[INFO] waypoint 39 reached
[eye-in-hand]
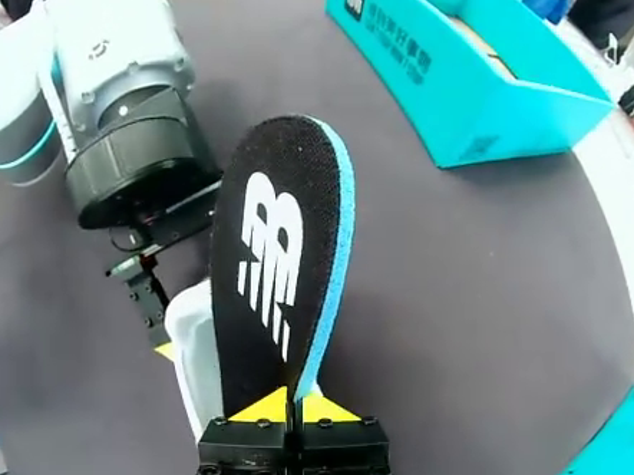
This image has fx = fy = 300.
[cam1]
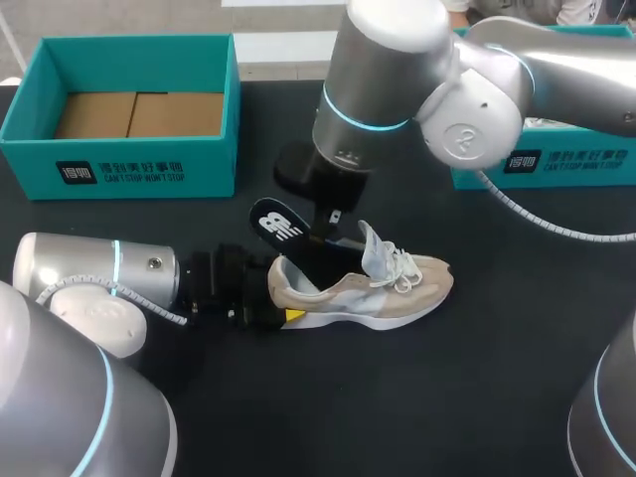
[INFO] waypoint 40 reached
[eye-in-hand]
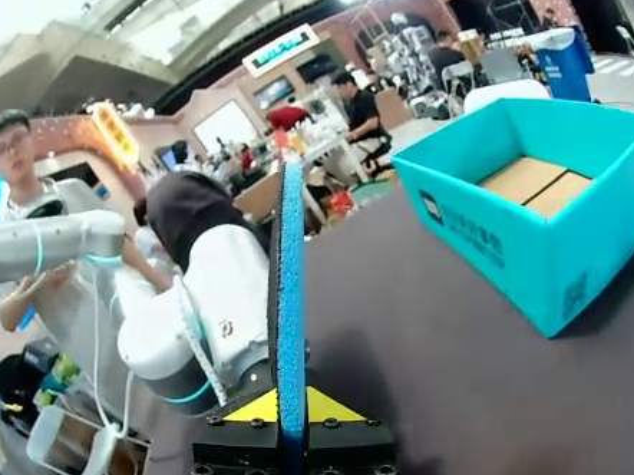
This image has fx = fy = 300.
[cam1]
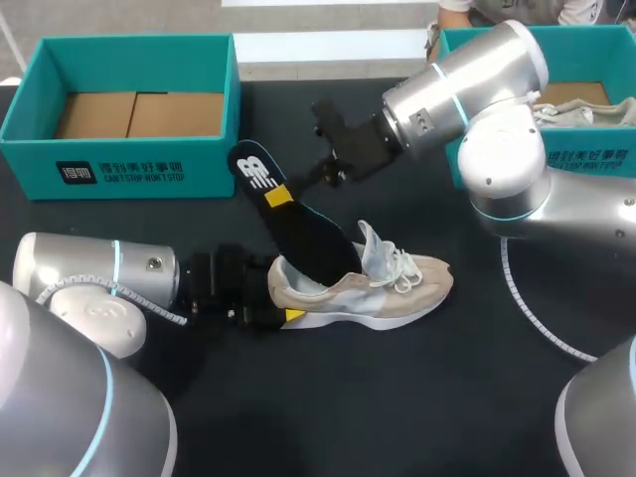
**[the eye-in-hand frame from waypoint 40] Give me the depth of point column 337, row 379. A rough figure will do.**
36 centimeters

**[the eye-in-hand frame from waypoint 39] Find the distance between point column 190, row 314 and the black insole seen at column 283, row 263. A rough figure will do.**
7 centimeters

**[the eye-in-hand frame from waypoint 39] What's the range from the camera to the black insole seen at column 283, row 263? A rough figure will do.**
10 centimeters

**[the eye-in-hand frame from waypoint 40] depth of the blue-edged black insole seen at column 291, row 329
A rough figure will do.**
9 centimeters

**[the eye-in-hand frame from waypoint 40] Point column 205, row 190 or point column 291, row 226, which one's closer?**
point column 291, row 226

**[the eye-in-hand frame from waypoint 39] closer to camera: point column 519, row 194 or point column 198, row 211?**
point column 198, row 211

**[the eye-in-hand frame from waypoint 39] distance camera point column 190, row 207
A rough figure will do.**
17 centimeters

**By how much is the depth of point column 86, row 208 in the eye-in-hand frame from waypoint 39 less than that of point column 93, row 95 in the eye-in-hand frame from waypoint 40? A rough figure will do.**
420 centimeters

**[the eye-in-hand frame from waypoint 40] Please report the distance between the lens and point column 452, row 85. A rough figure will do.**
290 centimeters

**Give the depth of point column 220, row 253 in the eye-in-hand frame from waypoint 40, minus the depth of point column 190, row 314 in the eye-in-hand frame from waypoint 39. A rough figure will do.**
20 centimeters

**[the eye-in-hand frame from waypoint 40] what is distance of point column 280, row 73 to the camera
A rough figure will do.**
620 centimeters

